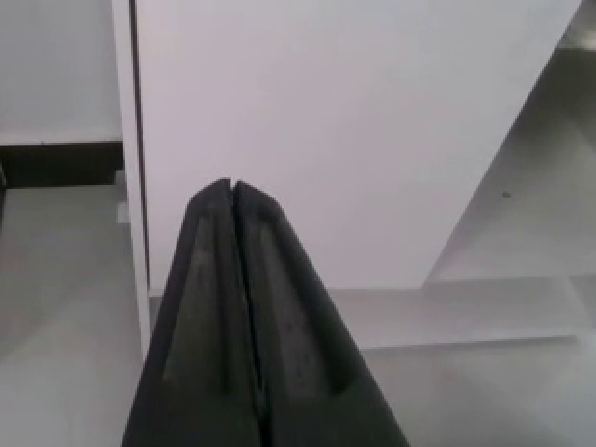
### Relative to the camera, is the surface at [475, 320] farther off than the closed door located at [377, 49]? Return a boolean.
True

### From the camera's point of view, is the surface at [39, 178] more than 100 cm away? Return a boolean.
False

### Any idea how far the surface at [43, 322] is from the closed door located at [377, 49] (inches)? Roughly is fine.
~20 in

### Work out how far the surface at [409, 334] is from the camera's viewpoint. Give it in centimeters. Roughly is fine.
~76 cm

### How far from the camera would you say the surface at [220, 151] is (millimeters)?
~479 mm

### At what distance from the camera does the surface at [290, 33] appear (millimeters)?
~408 mm

